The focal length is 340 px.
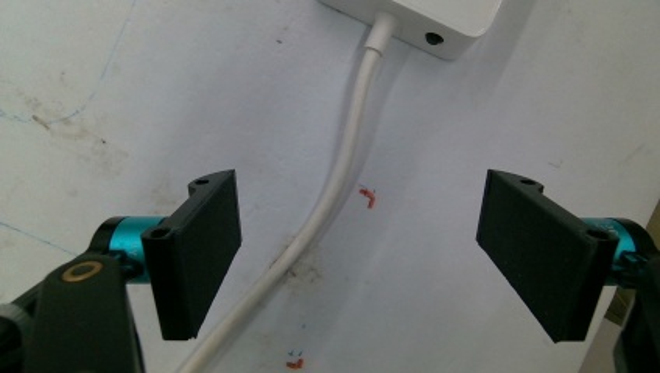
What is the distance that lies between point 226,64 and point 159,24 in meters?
0.040

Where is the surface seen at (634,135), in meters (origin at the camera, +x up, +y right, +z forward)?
(0.027, 0.164, 0.181)

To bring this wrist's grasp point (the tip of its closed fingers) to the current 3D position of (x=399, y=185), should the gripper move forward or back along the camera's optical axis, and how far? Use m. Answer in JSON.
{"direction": "forward", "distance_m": 0.065}

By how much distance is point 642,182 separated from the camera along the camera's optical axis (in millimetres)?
182

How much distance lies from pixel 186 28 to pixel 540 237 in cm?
18.2

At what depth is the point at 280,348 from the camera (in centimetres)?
18.0

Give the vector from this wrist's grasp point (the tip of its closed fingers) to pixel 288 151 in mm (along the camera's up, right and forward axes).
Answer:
(26, -31, 63)

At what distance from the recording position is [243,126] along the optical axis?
0.577 ft

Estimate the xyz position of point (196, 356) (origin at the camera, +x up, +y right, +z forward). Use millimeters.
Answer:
(-90, -71, 178)

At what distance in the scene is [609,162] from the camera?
181mm

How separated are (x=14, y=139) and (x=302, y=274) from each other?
0.540 ft

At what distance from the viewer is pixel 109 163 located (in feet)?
0.573

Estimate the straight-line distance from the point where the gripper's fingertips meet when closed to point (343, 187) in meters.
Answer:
0.063

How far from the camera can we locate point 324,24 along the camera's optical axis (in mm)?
175

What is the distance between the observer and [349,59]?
176 millimetres

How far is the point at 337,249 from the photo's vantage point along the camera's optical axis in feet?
0.587

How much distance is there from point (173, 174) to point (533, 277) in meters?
0.164

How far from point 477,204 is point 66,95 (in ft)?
0.730

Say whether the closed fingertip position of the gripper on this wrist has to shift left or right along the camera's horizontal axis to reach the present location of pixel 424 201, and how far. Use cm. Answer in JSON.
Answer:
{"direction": "right", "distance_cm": 4.0}

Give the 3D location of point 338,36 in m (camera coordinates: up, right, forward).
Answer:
(0.078, 0.004, 0.175)

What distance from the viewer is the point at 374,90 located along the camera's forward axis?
0.580ft

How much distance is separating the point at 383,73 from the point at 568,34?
102mm
